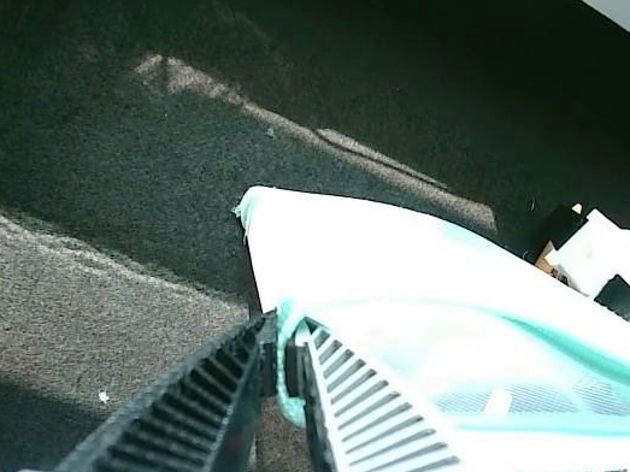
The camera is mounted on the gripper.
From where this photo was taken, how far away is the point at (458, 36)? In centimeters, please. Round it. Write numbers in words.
thirty-seven centimetres

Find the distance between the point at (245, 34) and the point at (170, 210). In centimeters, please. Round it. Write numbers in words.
twelve centimetres

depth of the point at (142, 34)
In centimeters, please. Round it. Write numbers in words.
thirty-three centimetres

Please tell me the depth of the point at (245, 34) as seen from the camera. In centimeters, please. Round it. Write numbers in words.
thirty-four centimetres

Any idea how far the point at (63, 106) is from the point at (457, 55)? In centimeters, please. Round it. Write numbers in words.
twenty-five centimetres

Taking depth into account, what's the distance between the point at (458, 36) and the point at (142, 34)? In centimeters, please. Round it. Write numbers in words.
twenty centimetres

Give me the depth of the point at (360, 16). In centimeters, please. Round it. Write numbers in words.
thirty-six centimetres

